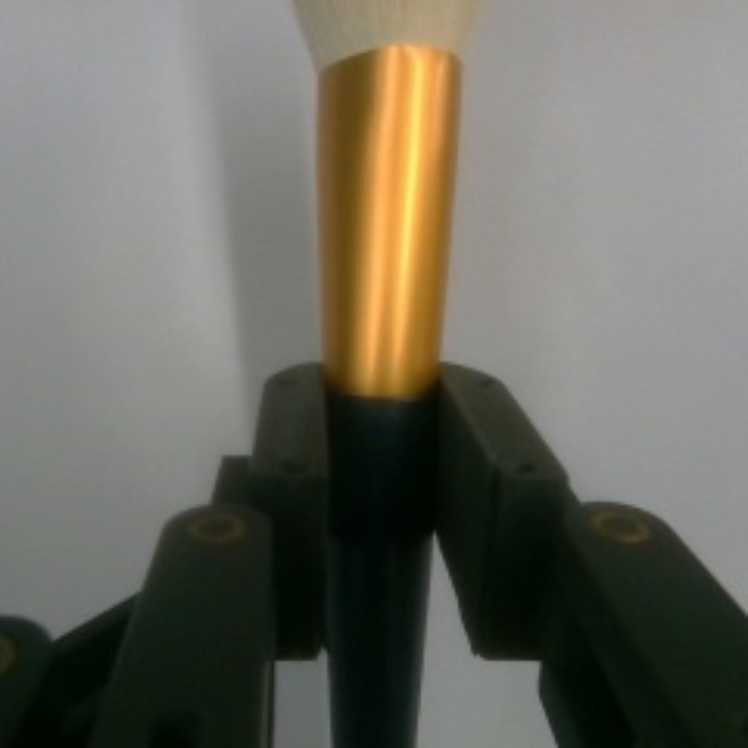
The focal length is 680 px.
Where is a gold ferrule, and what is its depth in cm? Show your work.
Position in the image: (391, 91)
Opposite edges: (389, 48), (389, 397)
Apparent size = 397 - 48 = 349 px
Real size: about 4.2 cm
Distance = focal length * real size / apparent size = 680 * 4.2 / 349 = 8.2 cm
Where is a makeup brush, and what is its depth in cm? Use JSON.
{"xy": [384, 42], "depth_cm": 8.0}
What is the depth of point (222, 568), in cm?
5.9
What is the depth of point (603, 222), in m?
0.16
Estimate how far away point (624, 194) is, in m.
0.16
